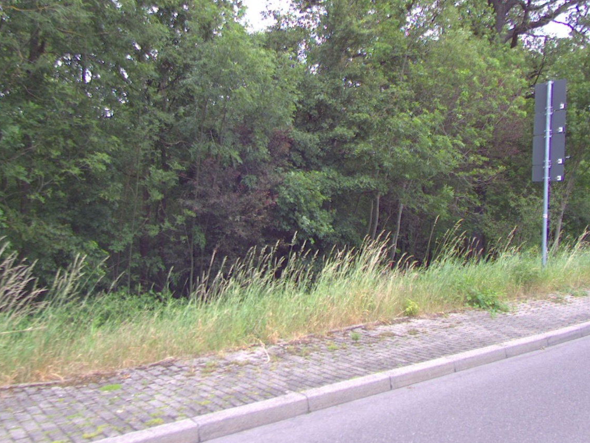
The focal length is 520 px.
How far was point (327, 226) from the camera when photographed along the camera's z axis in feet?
44.9

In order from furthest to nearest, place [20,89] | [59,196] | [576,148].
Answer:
1. [576,148]
2. [20,89]
3. [59,196]

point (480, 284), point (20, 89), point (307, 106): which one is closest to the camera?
point (480, 284)

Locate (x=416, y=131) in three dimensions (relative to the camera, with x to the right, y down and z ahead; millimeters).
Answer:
(3297, -2394, 14752)

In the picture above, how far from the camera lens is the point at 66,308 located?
33.0 feet

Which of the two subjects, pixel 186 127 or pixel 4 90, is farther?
pixel 186 127

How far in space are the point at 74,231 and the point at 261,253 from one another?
5058 millimetres

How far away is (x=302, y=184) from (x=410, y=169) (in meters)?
2.99

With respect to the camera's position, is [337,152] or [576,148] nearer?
[337,152]

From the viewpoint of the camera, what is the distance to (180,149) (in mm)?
13828

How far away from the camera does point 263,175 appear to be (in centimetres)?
1247

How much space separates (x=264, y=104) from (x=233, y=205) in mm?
2461

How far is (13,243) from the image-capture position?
9.03 m

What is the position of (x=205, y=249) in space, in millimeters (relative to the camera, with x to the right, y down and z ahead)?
(-2367, 693, 13424)

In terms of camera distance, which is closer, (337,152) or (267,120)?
(267,120)

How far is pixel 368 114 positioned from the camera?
14.5 meters

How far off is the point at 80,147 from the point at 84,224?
161 centimetres

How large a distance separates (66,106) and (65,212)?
228 cm

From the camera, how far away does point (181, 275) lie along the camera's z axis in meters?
12.9

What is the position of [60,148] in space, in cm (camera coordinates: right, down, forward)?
(-478, -144, 1009)

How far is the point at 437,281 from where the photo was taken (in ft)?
27.7

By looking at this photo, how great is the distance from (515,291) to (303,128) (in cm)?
759

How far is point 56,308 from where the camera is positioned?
1002 centimetres
